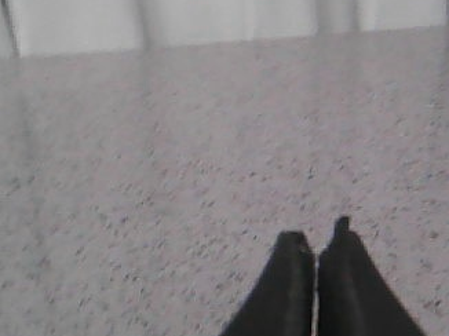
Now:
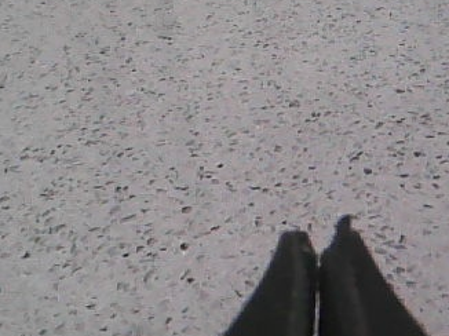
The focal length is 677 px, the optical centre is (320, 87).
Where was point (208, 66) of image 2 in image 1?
[75, 310]
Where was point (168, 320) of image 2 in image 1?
out of view
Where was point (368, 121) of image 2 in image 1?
out of view
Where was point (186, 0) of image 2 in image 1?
[56, 237]
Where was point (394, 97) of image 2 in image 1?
hidden
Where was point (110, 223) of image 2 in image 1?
out of view
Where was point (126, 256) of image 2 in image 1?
out of view
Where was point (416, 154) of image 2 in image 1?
out of view
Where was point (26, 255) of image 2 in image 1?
out of view
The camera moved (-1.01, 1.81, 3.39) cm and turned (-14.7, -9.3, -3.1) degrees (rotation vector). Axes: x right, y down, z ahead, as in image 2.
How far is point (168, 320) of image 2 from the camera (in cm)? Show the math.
Match in image 1: out of view, so can't triangulate
Depth by eye ≈ 16.2 cm
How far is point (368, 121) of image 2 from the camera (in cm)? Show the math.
Match in image 1: out of view, so can't triangulate
Depth by eye ≈ 22.2 cm
